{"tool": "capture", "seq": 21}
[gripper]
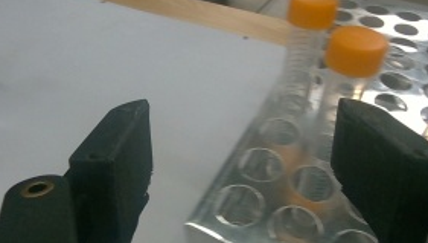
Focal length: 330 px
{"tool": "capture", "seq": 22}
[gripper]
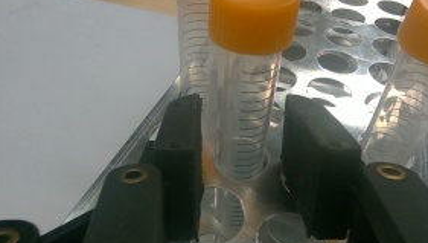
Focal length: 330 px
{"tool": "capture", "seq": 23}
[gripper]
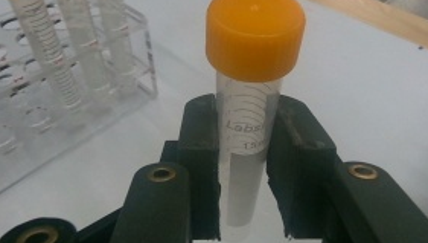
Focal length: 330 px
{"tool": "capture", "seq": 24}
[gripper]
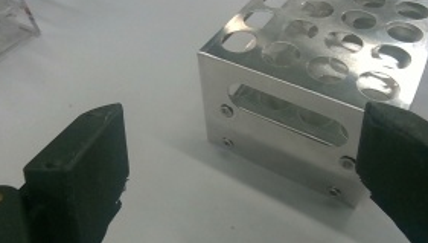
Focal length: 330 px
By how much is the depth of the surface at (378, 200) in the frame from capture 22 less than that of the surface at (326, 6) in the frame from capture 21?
76 millimeters
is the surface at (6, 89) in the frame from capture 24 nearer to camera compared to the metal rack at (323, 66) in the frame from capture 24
No
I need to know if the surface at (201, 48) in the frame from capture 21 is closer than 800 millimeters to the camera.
Yes
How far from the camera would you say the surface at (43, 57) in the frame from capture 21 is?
337 millimeters
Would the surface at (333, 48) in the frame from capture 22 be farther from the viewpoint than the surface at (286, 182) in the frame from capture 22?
Yes
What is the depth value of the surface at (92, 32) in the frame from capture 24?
317 millimeters
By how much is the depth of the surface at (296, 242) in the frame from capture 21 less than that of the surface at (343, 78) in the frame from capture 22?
24 millimeters
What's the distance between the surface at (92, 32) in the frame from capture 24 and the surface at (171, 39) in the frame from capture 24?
79 millimeters
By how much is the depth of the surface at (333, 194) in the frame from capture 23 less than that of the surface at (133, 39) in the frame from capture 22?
221 millimeters
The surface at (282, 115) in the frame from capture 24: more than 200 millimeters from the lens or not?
No
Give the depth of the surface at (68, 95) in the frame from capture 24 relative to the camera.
262 millimeters
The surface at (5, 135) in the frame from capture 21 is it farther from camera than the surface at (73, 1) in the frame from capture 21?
No
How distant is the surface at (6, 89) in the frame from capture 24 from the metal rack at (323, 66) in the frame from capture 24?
249 millimeters
